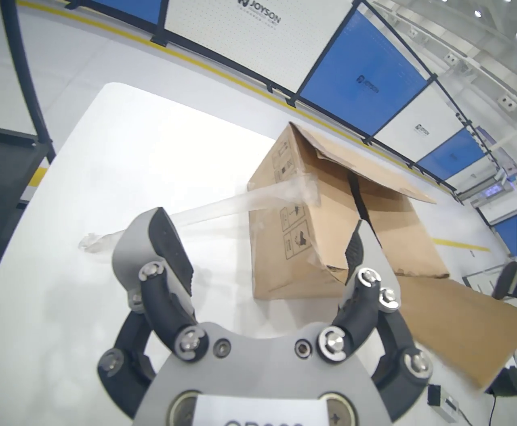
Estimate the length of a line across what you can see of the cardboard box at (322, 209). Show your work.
Physical span ≈ 32.9 cm
Opposite edges: (249, 214), (411, 204)
Span in pixels = √((411 − 249)² + (214 − 204)²) = 162 px
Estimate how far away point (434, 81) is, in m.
2.150
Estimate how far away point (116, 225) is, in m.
0.260
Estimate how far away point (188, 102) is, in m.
1.477
